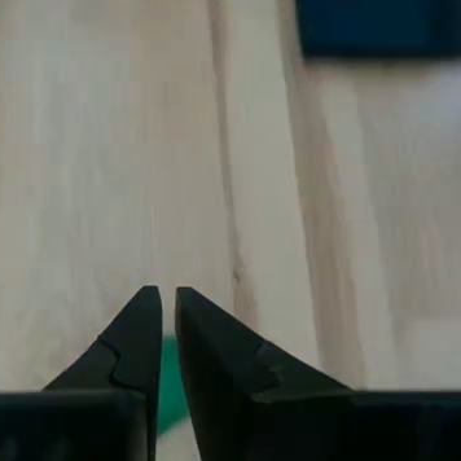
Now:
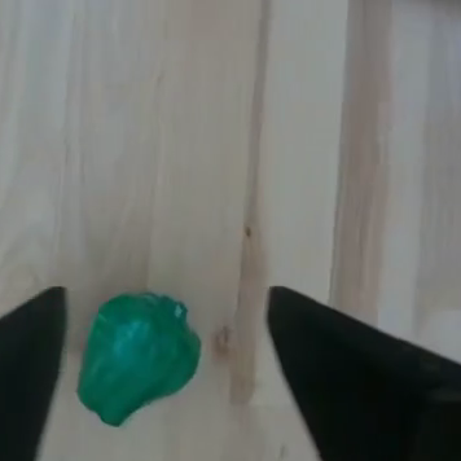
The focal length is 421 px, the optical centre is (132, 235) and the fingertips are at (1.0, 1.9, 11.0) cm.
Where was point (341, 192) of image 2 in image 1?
[307, 233]
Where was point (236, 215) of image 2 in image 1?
[223, 263]
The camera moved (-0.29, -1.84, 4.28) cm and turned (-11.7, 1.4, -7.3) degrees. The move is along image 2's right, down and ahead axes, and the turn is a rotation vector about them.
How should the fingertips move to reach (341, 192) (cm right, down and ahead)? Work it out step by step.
Same point in image 1: (307, 233)
Lens distortion: small
Corrected for the turn = (307, 233) rotated by (11.7, -1.4, 7.3) degrees = (302, 168)
Parallax in x = 302 − 341 = -39 px
Pixels from centre = 302 − 132 = 170 px
Depth = (focal length × move right − pixels from centre × move ahead) / parallax = (421 × (-0.29) − 170 × 4.28) / (-39) = (-122.09 − 727.6) / (-39) = -849.69 / (-39) = 21.8 cm
Right of the camera = (x − centre x) × depth / focal length = (341 − 132) × 21.8 / 421 = 10.8 cm
Down from the camera = (y − centre y) × depth / focal length = (192 − 235) × 21.8 / 421 = -2.2 cm
Offset = (right, down, depth) − fingertips = (10.8, -2.2, 21.8) − (1.0, 1.9, 11.0) = (9.8, -4.1, 10.8) cm
Is that point where the fingertips would close? no
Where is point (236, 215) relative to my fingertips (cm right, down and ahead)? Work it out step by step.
Same point in image 1: (223, 263)
Lens distortion: small
Corrected for the turn = (223, 263) rotated by (11.7, -1.4, 7.3) degrees = (214, 188)
Parallax in y = 188 − 215 = -27 px
Pixels from centre = 188 − 235 = -47 px
Depth = (focal length × move down − pixels from centre × move ahead) / parallax = (421 × (-1.84) − (-47) × 4.28) / (-27) = (-774.64 − (-201.16)) / (-27) = -573.48 / (-27) = 21.2 cm
Right of the camera = (x − centre x) × depth / focal length = (236 − 132) × 21.2 / 421 = 5.2 cm
Down from the camera = (y − centre y) × depth / focal length = (215 − 235) × 21.2 / 421 = -1.0 cm
Offset = (right, down, depth) − fingertips = (5.2, -1.0, 21.2) − (1.0, 1.9, 11.0) = (4.2, -2.9, 10.2) cm
Is that point where the fingertips would close? no
